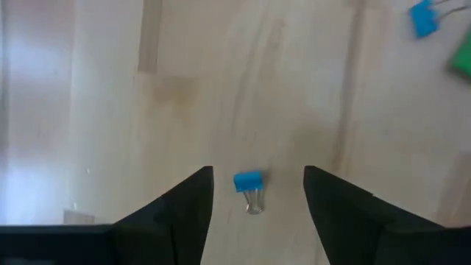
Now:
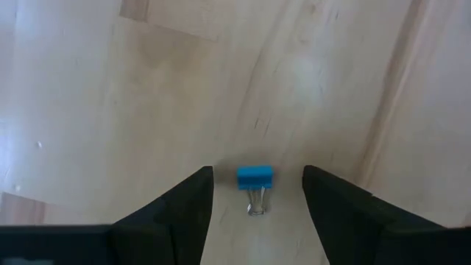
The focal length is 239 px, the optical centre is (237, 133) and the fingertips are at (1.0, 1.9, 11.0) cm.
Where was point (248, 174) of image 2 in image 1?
[243, 179]
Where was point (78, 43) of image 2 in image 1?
[111, 94]
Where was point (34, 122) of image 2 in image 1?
[84, 154]
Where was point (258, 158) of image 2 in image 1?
[250, 165]
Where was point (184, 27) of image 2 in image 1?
[182, 73]
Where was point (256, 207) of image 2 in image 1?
[253, 207]
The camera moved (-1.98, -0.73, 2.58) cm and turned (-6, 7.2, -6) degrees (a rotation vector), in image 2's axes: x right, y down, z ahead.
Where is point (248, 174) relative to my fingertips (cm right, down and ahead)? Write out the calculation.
In image 1: (243, 179)
Lens distortion: small
Corrected for the turn = (243, 179) rotated by (6, -7.2, 6) degrees = (210, 152)
Disparity in x = 210 - 248 = -38 px
Pixels from centre = 210 - 237 = -27 px
Depth = (focal length · move right - pixels from centre · move ahead) / disparity = (239 · (-1.98) - (-27) · 2.58) / (-38) = (-473.22 - (-69.66)) / (-38) = -403.56 / (-38) = 10.6 cm
Right of the camera = (x - centre x) · depth / focal length = (248 - 237) · 10.6 / 239 = 0.5 cm
Down from the camera = (y - centre y) · depth / focal length = (174 - 133) · 10.6 / 239 = 1.8 cm
From the fingertips = (right, down, depth) - fingertips = (0.5, 1.8, 10.6) - (1.0, 1.9, 11.0) = (-0.5, -0.1, -0.4) cm
Between the fingers? yes
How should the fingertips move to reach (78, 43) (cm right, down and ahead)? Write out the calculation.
In image 1: (111, 94)
Lens distortion: small
Corrected for the turn = (111, 94) rotated by (6, -7.2, 6) degrees = (72, 47)
Disparity in x = 72 - 78 = -6 px, too small to triangulate
Depth ≈ 9.8 cm
Right of the camera = (x - centre x) · depth / focal length = (78 - 237) · 9.8 / 239 = -6.5 cm
Down from the camera = (y - centre y) · depth / focal length = (43 - 133) · 9.8 / 239 = -3.7 cm
From the fingertips = (right, down, depth) - fingertips = (-6.5, -3.7, 9.8) - (1.0, 1.9, 11.0) = (-7.5, -5.6, -1.2) cm
Between the fingers? no
